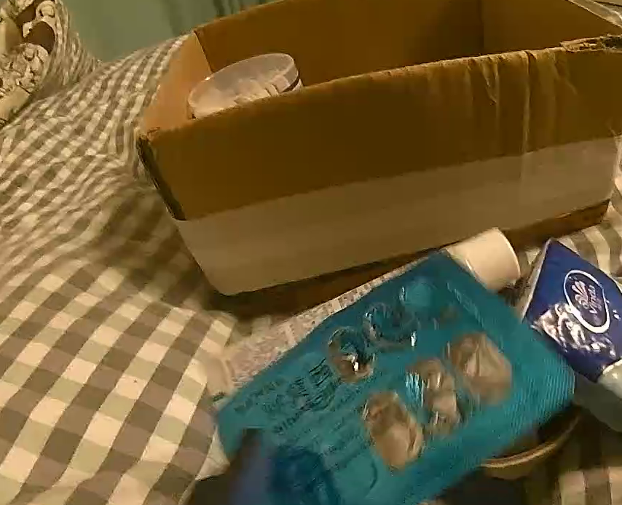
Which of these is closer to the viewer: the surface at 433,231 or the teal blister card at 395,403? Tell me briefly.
Going with the teal blister card at 395,403.
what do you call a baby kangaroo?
a joey
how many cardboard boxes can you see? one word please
one
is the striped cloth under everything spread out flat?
the cloth is actually checkered, not striped, and it looks a bit rumpled.
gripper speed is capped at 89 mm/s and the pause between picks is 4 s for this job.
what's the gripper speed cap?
89 mm/s
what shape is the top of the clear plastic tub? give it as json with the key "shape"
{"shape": "round"}
